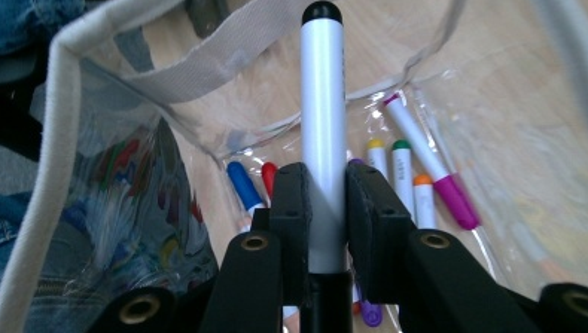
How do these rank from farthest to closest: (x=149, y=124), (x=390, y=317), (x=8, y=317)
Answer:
(x=149, y=124)
(x=390, y=317)
(x=8, y=317)

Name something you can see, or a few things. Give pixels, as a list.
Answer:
- black cap (322, 12)

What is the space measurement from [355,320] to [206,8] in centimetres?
30.3

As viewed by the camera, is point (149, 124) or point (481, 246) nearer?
point (481, 246)

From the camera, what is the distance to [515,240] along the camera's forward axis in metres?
0.264

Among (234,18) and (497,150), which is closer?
(234,18)

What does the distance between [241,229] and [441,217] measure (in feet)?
0.568

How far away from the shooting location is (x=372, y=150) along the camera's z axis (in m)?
0.282

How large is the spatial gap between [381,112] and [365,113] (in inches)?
0.60

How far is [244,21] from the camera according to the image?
158 millimetres

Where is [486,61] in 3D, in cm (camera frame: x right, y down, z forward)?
(18.3, -10.0, 30.4)

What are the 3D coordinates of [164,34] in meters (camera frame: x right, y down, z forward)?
(-0.142, -0.145, 0.356)

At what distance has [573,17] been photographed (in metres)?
0.305

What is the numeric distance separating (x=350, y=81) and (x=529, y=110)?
0.163 meters

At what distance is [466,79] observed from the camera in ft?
0.991

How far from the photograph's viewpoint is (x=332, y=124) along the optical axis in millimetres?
94

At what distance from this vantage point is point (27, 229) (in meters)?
0.091

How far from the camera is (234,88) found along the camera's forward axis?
1.064 ft
